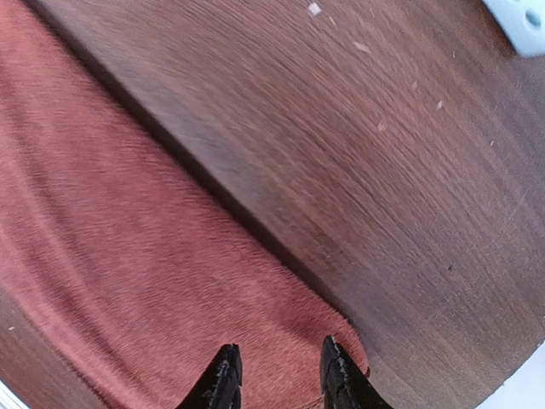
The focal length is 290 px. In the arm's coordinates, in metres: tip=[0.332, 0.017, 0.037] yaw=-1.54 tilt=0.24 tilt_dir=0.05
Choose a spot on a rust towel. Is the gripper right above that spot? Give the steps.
Rust towel: at (125, 263)
Spot straight below the gripper: (281, 318)
Gap right in the picture ≈ -0.070 m
Gap up in the picture ≈ 0.023 m
Picture right, in the arm's axes = (cos(yaw), sin(yaw)) = (cos(-1.54), sin(-1.54)) = (0.031, -1.000)
Picture up, in the arm's axes = (-sin(yaw), cos(yaw)) = (1.000, 0.031)
Move = gap right * picture right + gap up * picture up = -0.070 * (0.031, -1.000) + 0.023 * (1.000, 0.031) = (0.021, 0.071) m
Target = tip + move = (0.332, 0.017) + (0.021, 0.071) = (0.353, 0.088) m
Length of the move = sqrt(0.021^2 + 0.071^2) = 0.074 m
Lined up (within 0.02 m)? 0.074 >= 0.02, so no
